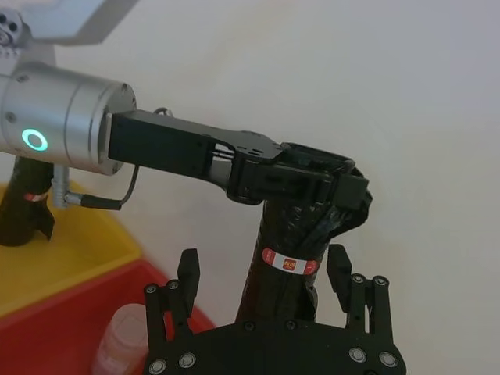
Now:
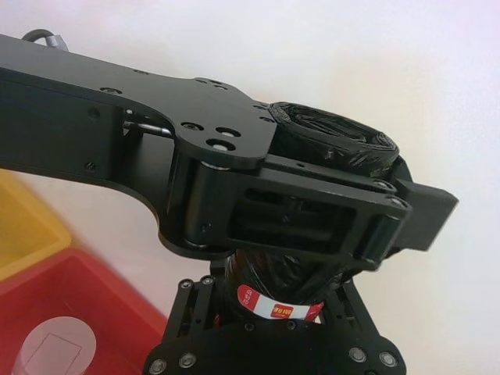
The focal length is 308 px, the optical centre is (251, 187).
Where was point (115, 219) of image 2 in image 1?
[174, 238]
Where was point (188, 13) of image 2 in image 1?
[236, 91]
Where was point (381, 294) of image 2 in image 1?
hidden
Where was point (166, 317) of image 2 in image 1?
[208, 320]
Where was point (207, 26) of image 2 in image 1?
[248, 99]
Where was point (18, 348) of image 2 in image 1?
[100, 331]
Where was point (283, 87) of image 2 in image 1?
[300, 138]
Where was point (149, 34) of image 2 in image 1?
[209, 105]
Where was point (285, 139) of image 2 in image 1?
[286, 161]
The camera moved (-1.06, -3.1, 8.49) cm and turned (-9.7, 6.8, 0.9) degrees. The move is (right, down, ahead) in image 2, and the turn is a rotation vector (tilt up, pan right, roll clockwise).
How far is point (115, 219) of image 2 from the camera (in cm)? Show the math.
Same point in image 1: (174, 238)
Lens distortion: small
With the camera's turn undone = (174, 238) rotated by (9.7, -6.8, -0.9) degrees = (136, 188)
Parallax in y = 188 − 219 = -31 px
Pixels from centre = 188 − 187 = 1 px
Depth = (focal length × move down − pixels from centre × move ahead) ÷ parallax = (308 × (-3.1) − 1 × 8.49) ÷ (-31) = (-954.8 − 8.49) ÷ (-31) = -963.29 ÷ (-31) = 31.1 cm
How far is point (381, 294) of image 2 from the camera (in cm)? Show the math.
Same point in image 1: hidden, so can't triangulate
Depth ≈ 23.7 cm
